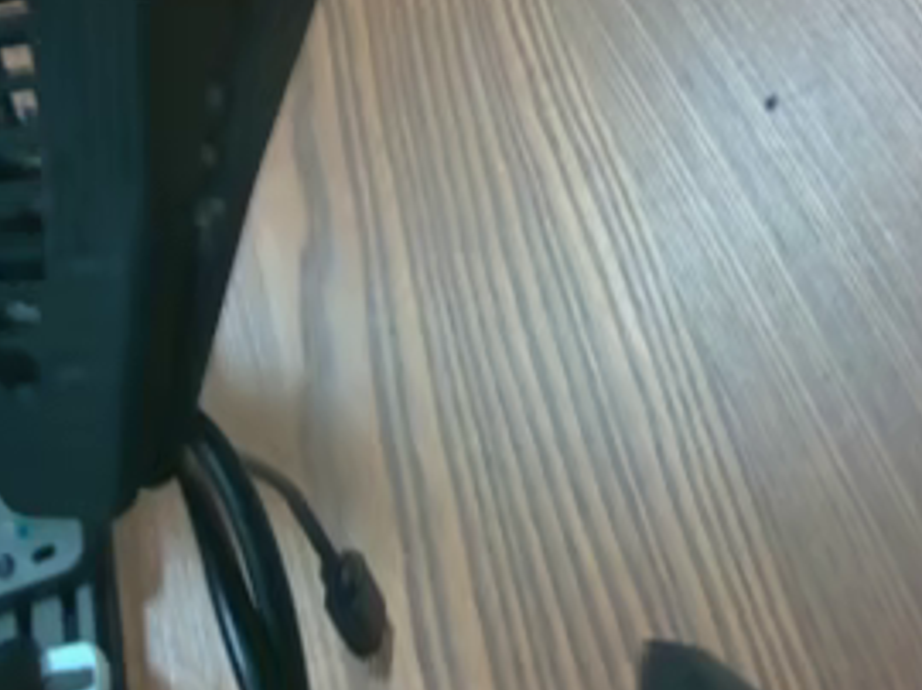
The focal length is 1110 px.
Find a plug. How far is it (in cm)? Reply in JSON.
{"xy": [350, 582], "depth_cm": 38.2}
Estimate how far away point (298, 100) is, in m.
0.498
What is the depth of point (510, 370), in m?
0.401
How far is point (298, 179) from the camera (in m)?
0.478
